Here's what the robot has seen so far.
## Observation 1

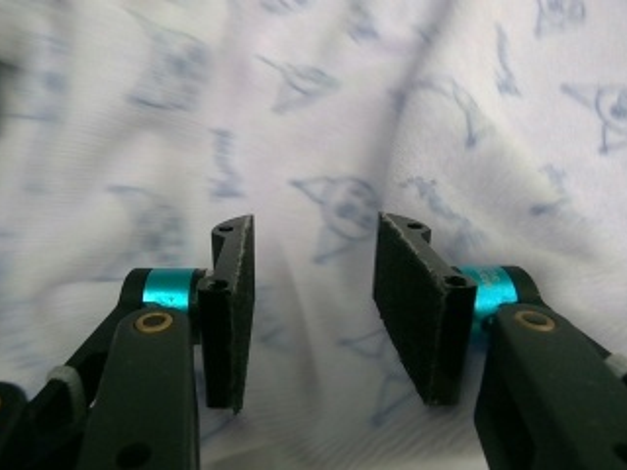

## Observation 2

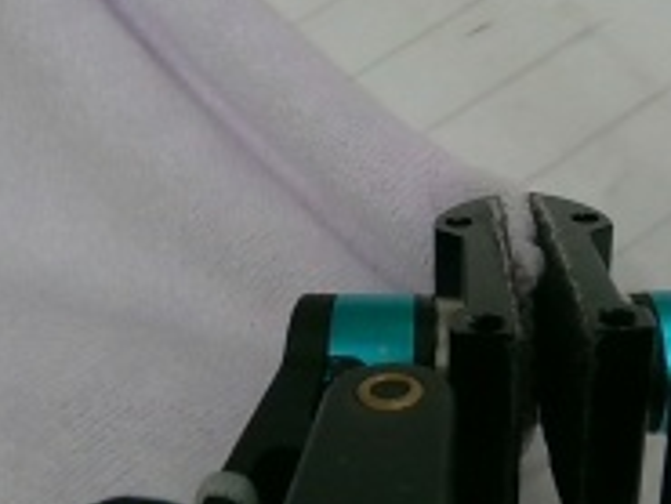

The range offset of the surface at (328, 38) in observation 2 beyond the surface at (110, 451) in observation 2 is 2 cm.
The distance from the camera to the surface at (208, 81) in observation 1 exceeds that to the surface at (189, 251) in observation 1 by 2 cm.
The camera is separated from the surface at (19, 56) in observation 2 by 17 cm.
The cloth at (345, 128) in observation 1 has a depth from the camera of 17 cm.
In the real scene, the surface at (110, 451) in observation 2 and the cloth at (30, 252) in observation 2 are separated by 4 cm, point to point.
